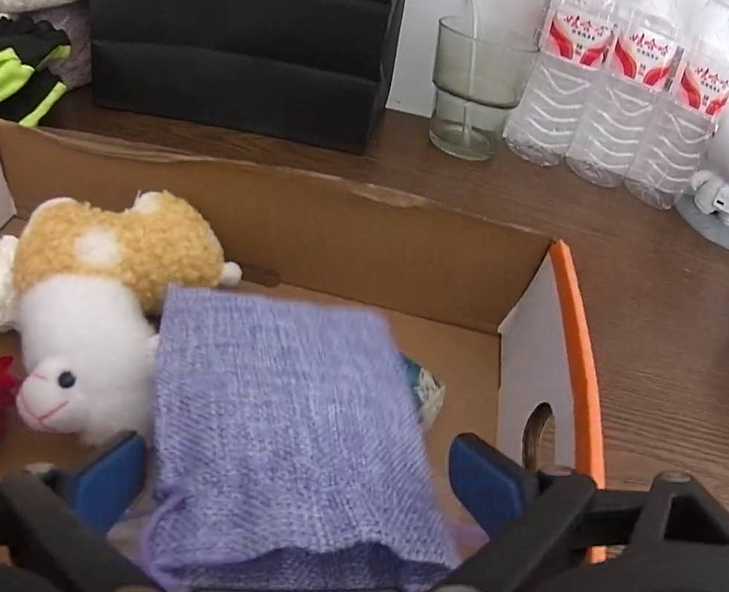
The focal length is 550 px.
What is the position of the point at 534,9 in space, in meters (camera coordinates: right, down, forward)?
(0.157, -0.253, 0.426)

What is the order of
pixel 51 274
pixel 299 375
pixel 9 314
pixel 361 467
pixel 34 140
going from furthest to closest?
pixel 34 140, pixel 9 314, pixel 51 274, pixel 299 375, pixel 361 467

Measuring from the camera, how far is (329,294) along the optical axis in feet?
0.975

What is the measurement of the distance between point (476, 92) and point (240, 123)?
0.192 metres

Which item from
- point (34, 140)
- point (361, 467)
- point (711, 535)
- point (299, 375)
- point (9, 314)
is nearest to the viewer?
point (711, 535)

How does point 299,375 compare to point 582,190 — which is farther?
point 582,190

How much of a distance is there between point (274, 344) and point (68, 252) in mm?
100

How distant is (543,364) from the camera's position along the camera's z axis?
22.8 cm

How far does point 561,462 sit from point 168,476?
13.0cm

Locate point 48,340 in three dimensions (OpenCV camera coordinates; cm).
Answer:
(-11.8, 1.6, 18.2)

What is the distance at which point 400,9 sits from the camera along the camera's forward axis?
0.392m

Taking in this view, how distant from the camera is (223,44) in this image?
386mm

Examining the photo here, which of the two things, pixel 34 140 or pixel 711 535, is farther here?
pixel 34 140

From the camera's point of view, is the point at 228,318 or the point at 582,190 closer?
the point at 228,318

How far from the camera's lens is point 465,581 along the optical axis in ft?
0.200

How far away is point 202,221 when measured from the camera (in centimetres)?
25.6

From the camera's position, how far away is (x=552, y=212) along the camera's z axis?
421 mm

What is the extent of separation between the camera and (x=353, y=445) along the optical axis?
0.155 m

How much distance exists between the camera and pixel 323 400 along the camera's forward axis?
0.546 ft

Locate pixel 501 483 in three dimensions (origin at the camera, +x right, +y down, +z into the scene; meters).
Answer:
(0.030, 0.040, 0.110)

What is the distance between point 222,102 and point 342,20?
0.396ft

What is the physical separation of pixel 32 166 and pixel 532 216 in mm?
351

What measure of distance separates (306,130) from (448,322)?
20.9cm
